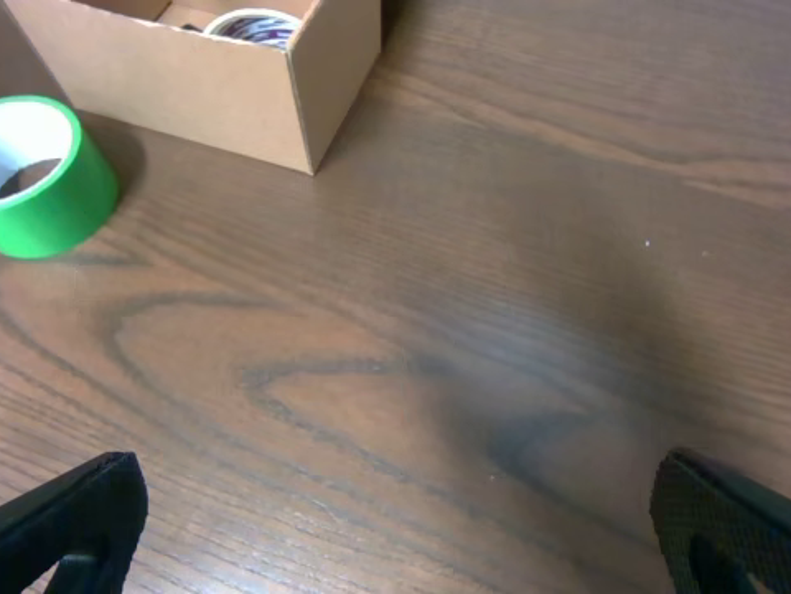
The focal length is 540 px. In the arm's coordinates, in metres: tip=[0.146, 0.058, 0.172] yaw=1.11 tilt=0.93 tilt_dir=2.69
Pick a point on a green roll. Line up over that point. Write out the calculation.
Green roll: pixel (17, 132)
Spot straight below the gripper: (398, 553)
Offset right in the picture ≈ -0.245 m
Offset up in the picture ≈ 0.238 m
Picture right, in the arm's axes = (cos(yaw), sin(yaw)) = (cos(1.11), sin(1.11)) = (0.445, 0.896)
Picture up, in the arm's axes = (-sin(yaw), cos(yaw)) = (-0.896, 0.445)
Move = offset right × picture right + offset up × picture up = -0.245 × (0.445, 0.896) + 0.238 × (-0.896, 0.445) = (-0.322, -0.114) m
New position = tip + move = (0.146, 0.058) + (-0.322, -0.114) = (-0.176, -0.056) m
Distance to move = √((-0.322)² + (-0.114)²) = 0.342 m
Lined up already (within 0.02 m)? 0.342 ≥ 0.02, so no
